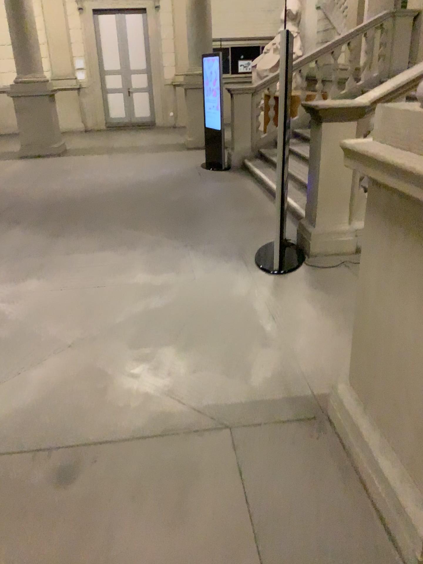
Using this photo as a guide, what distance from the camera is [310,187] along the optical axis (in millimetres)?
4066

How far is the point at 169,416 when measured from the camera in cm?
233

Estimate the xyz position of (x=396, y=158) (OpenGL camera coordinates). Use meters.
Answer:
(0.59, 0.37, -1.48)

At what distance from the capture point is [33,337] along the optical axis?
122 inches

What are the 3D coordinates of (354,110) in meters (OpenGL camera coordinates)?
(1.13, 1.30, -3.68)

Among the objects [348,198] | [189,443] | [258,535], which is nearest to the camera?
[258,535]

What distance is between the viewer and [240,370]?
2.68 metres

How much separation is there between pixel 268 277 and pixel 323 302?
567mm

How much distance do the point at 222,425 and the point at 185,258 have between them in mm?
2231

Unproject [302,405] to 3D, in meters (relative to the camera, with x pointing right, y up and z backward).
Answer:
(0.46, -0.65, -2.36)

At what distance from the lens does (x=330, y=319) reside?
3.16 metres

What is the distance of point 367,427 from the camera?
6.23ft

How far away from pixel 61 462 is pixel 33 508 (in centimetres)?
24

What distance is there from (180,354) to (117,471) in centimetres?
93

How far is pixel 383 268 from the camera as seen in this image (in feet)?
5.54

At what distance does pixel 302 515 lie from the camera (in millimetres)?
1794

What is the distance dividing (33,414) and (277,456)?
125cm

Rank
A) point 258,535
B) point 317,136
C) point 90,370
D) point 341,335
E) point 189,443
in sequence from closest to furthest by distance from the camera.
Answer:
point 258,535
point 189,443
point 90,370
point 341,335
point 317,136

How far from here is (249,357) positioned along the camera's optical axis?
9.17ft

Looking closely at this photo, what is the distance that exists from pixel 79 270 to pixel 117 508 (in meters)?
2.56

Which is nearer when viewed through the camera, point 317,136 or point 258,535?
point 258,535

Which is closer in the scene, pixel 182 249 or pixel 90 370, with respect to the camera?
pixel 90 370
